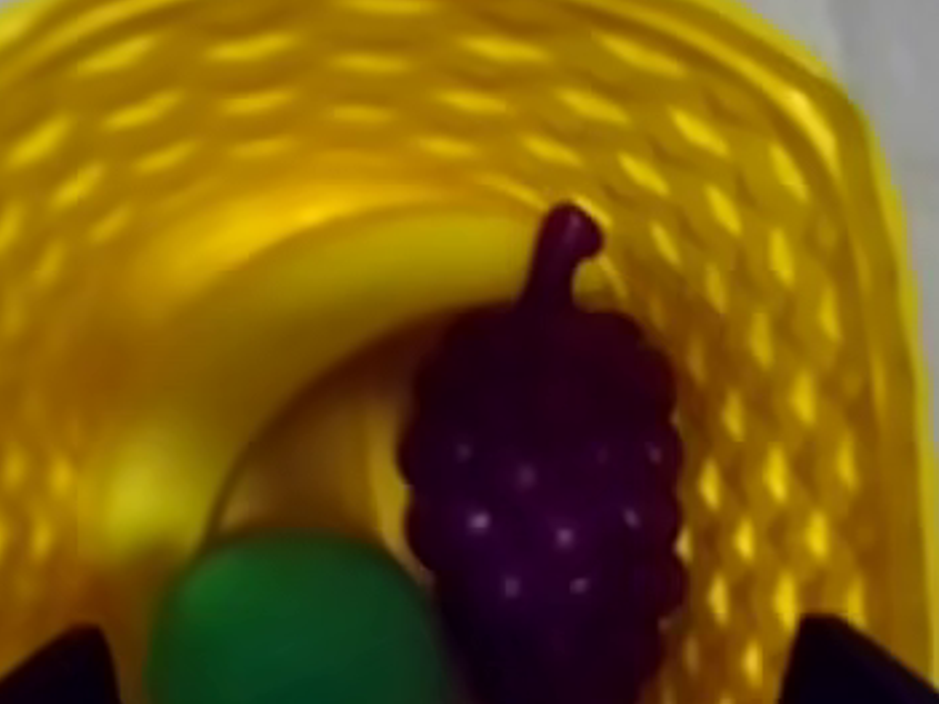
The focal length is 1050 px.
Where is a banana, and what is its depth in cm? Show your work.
Location: (402, 263)
Edge pixels: (91, 507), (456, 210)
Size in the image = √((456 - 91)² + (507 - 210)²) = 471 px
Actual size ≈ 10.3 cm
Depth = focal length × actual size / size in the image = 1050 × 10.3 / 471 = 23.0 cm
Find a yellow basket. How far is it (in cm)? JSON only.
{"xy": [496, 65], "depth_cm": 20.2}
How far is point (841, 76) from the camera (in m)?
0.291
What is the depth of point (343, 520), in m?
0.243
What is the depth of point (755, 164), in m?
0.204
